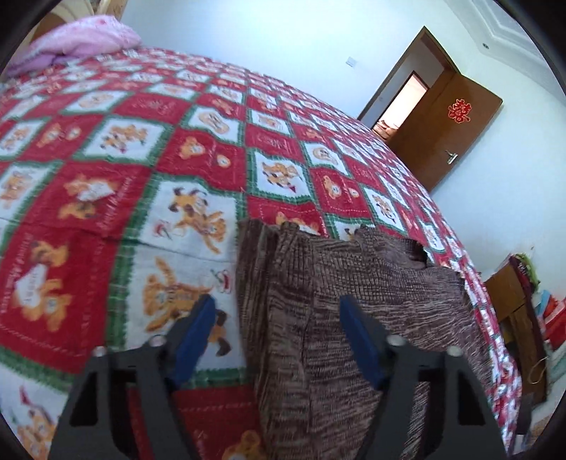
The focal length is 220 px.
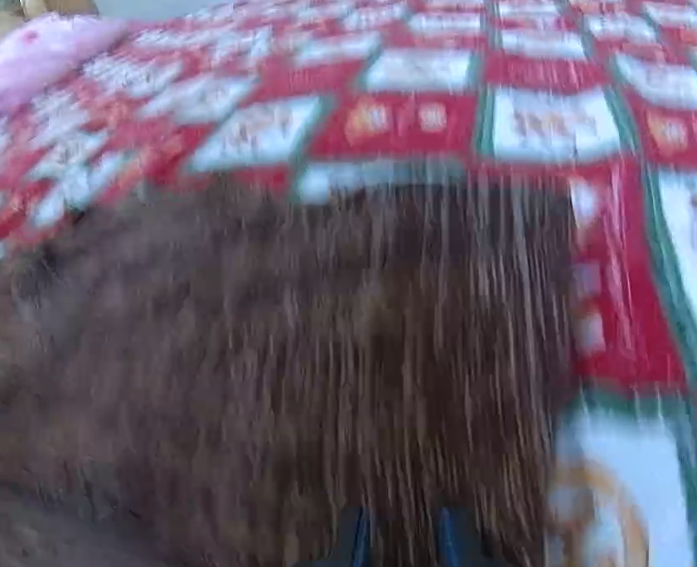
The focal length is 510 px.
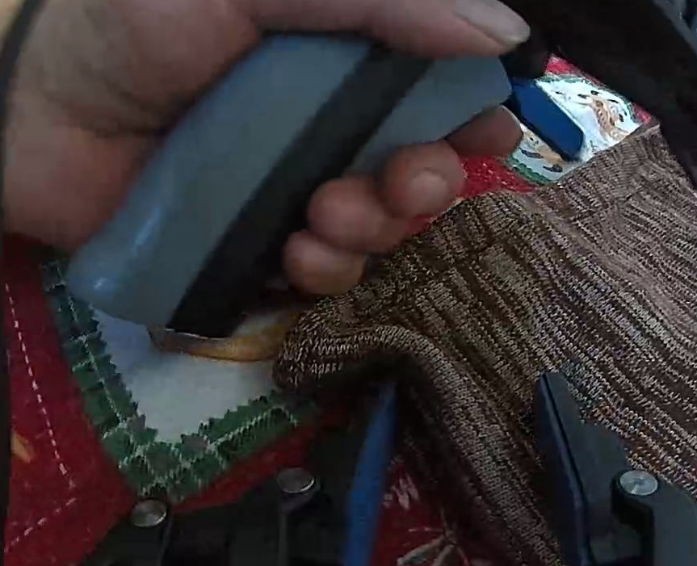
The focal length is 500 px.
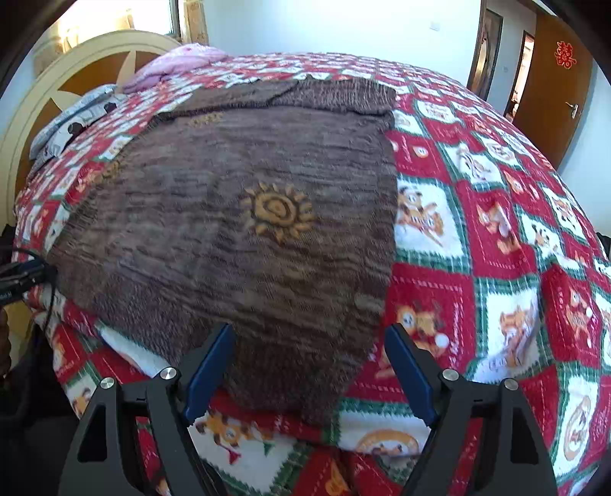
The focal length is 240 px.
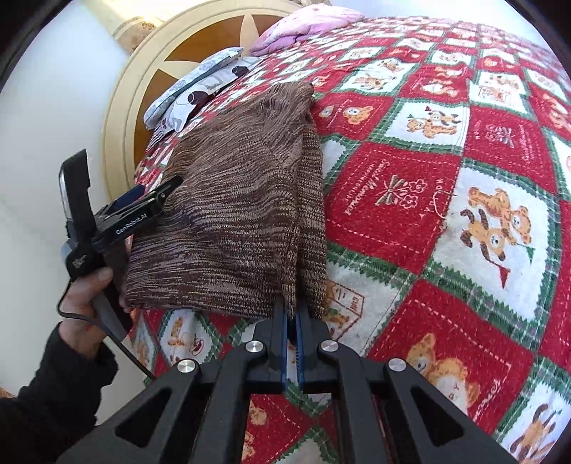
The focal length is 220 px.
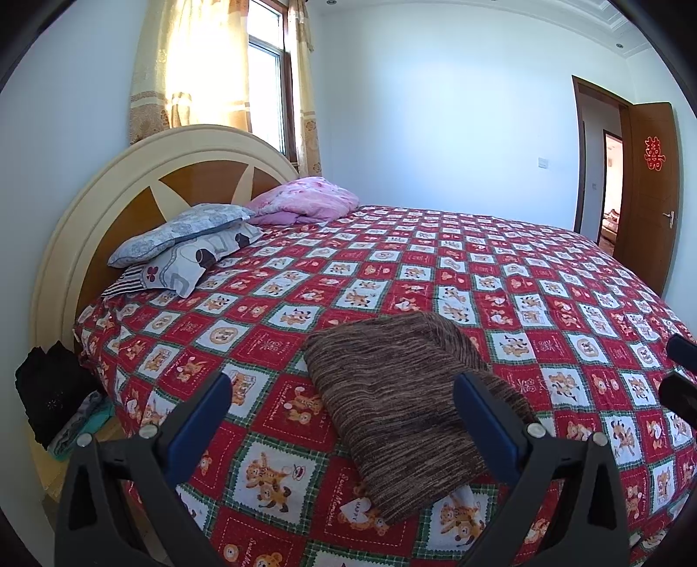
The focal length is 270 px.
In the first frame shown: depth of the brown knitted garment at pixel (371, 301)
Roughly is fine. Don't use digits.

one hundred sixty-five millimetres

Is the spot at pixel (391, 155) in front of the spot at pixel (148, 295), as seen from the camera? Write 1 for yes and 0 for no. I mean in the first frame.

0

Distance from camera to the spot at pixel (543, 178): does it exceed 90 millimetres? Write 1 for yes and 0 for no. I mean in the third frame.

1

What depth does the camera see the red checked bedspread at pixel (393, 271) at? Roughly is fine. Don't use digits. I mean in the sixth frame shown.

six hundred sixty millimetres

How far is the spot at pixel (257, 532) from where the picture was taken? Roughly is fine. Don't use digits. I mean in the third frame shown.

sixty-nine millimetres

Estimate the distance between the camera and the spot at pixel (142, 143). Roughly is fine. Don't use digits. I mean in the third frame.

ninety-eight millimetres

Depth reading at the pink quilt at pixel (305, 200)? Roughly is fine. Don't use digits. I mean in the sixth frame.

one thousand one hundred eighty-eight millimetres

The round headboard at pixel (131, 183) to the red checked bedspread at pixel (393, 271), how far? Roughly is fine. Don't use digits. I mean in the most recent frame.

nine hundred sixty-one millimetres

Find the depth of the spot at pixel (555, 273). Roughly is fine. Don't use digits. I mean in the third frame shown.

one hundred thirty-eight millimetres

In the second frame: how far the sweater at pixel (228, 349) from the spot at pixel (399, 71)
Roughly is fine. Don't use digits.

two hundred ninety millimetres

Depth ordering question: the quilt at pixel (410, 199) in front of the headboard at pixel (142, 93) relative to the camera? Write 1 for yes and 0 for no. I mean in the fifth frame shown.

1

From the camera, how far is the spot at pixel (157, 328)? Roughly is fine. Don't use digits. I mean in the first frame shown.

ninety-four millimetres

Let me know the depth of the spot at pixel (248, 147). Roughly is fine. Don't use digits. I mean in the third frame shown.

ninety-five millimetres

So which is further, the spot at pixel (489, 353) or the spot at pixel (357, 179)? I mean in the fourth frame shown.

the spot at pixel (357, 179)

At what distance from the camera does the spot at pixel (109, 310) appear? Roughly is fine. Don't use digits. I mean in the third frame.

ninety-four millimetres

